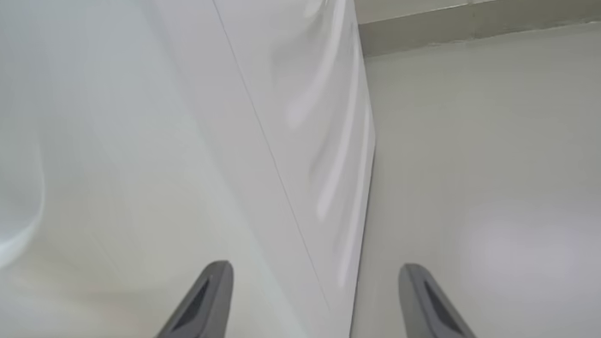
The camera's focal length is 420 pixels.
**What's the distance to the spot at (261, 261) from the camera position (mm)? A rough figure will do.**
243

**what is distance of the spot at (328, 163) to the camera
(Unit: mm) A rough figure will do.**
380

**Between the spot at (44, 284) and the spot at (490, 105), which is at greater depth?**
spot at (490, 105)

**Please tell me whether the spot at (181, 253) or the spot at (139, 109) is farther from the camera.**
spot at (181, 253)

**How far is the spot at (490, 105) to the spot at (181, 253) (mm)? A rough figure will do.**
580

